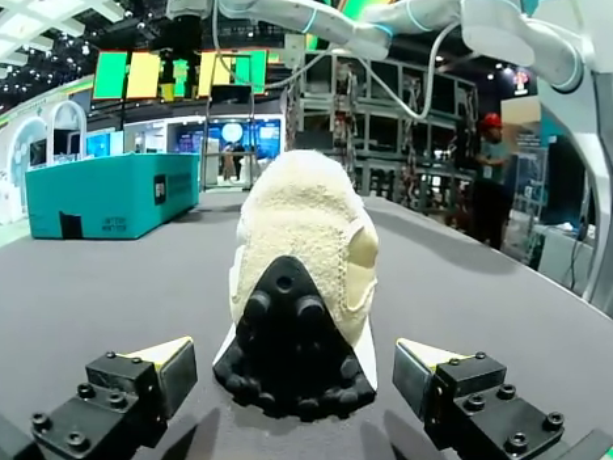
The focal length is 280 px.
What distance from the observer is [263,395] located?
114 mm

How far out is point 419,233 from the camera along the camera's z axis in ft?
1.66

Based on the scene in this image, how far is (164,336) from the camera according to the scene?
17.1 cm

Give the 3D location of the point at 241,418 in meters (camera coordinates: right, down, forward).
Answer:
(-0.032, 0.093, 0.111)

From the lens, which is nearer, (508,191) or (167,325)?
(167,325)

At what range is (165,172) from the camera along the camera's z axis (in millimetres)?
497

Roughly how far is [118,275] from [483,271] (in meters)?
0.45

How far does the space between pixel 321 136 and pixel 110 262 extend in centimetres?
223.1

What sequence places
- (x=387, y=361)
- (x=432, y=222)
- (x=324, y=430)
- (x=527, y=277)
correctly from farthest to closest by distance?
(x=432, y=222), (x=527, y=277), (x=387, y=361), (x=324, y=430)

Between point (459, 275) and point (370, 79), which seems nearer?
point (459, 275)

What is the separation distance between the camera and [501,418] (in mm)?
42

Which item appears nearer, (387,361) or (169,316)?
(387,361)

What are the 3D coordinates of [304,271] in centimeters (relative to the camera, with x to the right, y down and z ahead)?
(-0.1, 1.5, 10.1)

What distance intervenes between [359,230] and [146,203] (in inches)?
16.99

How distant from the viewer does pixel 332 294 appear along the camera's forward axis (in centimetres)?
10.5

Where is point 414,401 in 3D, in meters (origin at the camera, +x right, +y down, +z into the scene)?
(0.038, 0.060, 0.079)

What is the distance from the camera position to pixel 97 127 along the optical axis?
15.649ft

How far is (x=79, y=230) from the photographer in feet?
1.22

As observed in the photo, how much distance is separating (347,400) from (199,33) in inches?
25.28

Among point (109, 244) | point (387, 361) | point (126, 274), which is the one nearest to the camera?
point (387, 361)

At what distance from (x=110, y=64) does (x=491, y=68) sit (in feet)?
25.47

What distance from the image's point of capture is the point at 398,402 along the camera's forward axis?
123 millimetres

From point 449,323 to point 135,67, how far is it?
7060 mm
